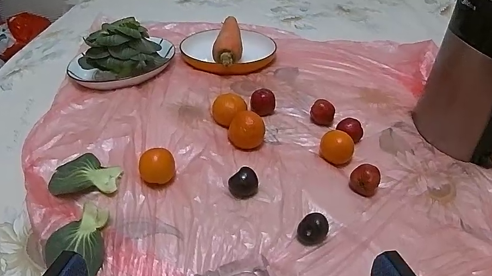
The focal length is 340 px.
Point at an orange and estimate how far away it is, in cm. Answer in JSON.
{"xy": [247, 127], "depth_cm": 38.1}
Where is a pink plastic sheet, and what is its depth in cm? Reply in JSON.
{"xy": [468, 227], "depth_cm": 28.0}
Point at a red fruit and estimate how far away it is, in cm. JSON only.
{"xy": [263, 102], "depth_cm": 42.7}
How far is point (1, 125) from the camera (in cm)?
43.2
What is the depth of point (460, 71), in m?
0.35
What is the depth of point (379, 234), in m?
0.28
